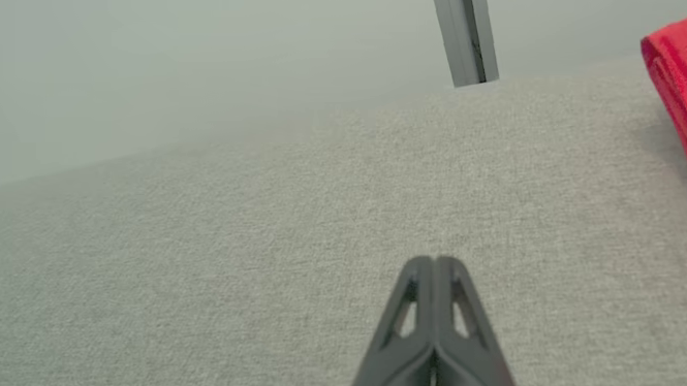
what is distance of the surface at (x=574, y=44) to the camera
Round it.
Somewhere near 64 cm.
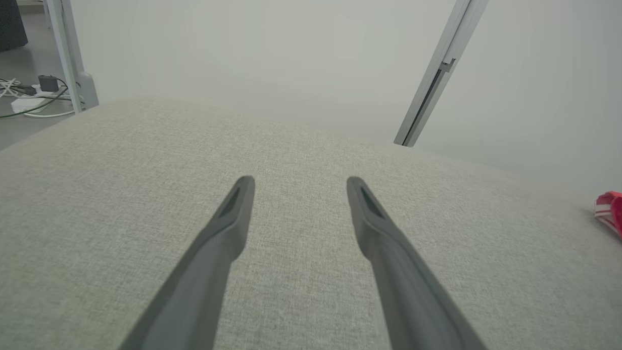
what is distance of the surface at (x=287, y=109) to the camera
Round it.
Somewhere near 75 cm.
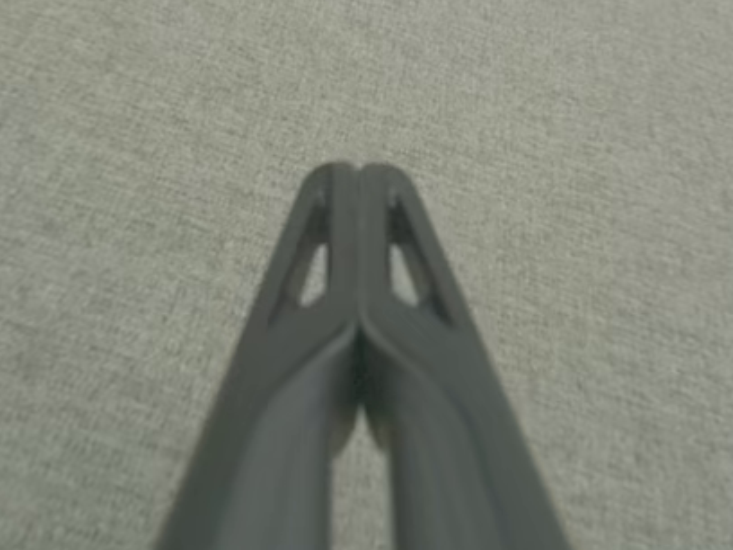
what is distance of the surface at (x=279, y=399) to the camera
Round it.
Somewhere near 7 cm.
